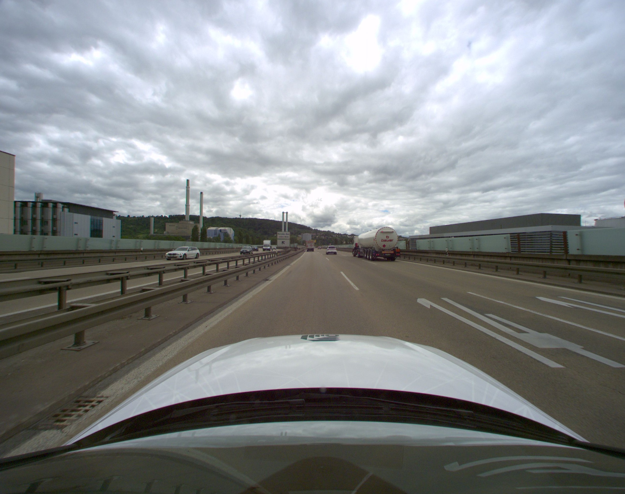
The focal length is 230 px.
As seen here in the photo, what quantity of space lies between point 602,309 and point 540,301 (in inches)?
41.8

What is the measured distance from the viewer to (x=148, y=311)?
4818 millimetres

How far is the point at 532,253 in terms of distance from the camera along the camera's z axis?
11.6m

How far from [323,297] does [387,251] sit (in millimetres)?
16244

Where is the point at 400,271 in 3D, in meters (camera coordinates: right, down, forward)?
(4.96, 1.52, 13.92)

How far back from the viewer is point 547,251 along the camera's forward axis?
1115cm

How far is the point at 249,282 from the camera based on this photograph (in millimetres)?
9561

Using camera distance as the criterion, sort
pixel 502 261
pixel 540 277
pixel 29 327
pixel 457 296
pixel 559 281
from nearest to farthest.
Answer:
pixel 29 327, pixel 457 296, pixel 559 281, pixel 540 277, pixel 502 261

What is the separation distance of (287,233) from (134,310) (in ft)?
83.2

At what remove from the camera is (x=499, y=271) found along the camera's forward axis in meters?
12.4

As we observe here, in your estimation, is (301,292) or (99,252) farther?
(99,252)

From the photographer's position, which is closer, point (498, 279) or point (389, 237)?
point (498, 279)

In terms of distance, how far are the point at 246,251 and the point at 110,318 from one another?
39.9m

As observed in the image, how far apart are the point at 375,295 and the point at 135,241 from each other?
2696 cm

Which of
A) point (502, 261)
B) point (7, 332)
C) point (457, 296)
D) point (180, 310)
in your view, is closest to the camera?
point (7, 332)

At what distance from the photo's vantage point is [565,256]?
10088 mm

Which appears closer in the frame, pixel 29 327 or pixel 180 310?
pixel 29 327

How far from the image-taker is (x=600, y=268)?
7.81m

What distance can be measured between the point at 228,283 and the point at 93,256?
17.0 m

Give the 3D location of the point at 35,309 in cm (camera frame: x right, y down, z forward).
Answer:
(-588, 131, 489)

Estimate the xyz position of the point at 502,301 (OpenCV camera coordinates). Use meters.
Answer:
(5.02, 1.49, 6.32)

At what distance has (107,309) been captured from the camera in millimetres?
3460

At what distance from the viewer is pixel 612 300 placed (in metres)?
6.20
